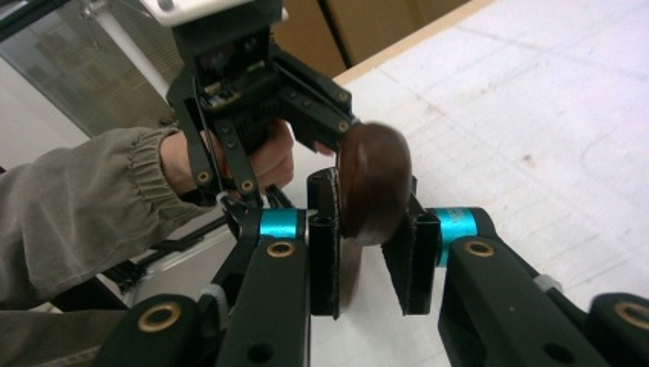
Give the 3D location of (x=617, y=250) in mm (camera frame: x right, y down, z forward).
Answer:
(161, 37, 181)

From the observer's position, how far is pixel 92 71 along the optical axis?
213.4 centimetres

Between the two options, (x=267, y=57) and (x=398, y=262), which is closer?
(x=398, y=262)

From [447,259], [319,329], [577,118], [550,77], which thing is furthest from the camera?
[550,77]

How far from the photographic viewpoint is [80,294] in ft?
1.323

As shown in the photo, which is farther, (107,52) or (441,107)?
(107,52)

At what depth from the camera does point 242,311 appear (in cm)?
5.3

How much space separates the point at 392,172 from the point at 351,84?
1.467ft

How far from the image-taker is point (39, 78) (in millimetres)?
2058

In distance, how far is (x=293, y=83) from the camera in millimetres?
203

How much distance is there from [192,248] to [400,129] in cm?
145.8

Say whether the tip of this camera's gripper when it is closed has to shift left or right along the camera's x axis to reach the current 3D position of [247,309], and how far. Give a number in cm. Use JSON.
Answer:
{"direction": "left", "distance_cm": 2.1}

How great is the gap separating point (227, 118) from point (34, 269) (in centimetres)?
25.9

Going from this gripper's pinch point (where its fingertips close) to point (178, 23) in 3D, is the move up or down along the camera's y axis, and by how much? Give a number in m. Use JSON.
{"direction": "up", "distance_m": 0.085}

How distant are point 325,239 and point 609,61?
0.349m

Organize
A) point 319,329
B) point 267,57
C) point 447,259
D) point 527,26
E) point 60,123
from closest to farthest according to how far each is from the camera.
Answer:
point 447,259 → point 267,57 → point 319,329 → point 527,26 → point 60,123

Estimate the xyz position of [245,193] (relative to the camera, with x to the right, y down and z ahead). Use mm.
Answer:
(-38, 5, 161)

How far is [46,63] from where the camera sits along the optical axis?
2.040m

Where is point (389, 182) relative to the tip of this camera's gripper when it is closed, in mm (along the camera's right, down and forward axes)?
(6, -8, -34)

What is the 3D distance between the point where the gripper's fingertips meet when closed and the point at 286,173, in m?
0.154

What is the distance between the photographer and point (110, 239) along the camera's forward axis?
0.311 meters

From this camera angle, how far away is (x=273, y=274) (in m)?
0.062

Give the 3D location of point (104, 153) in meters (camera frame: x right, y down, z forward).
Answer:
(-0.197, -0.027, 0.296)

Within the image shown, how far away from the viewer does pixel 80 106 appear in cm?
221.9

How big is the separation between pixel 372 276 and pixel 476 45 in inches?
13.40

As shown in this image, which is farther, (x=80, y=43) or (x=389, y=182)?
(x=80, y=43)

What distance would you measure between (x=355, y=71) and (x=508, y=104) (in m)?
0.310
